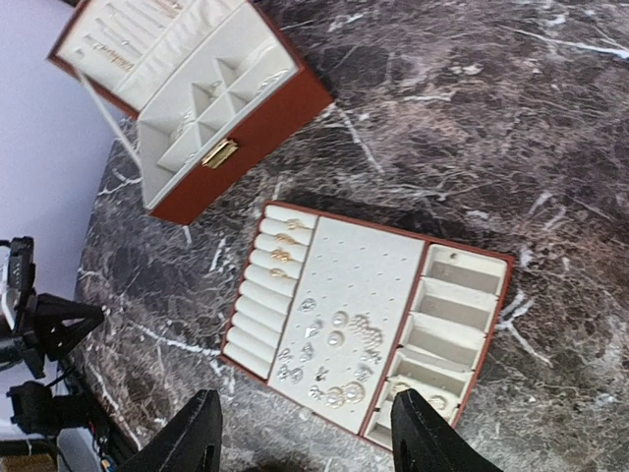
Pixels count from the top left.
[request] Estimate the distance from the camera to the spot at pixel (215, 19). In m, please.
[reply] 0.358 meters
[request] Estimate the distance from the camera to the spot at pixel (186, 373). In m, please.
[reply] 0.352 meters
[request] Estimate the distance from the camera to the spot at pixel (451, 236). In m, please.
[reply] 0.233 meters
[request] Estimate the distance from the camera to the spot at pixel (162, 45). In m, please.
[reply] 0.364 meters
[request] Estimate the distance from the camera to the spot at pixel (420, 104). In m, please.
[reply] 0.265 meters
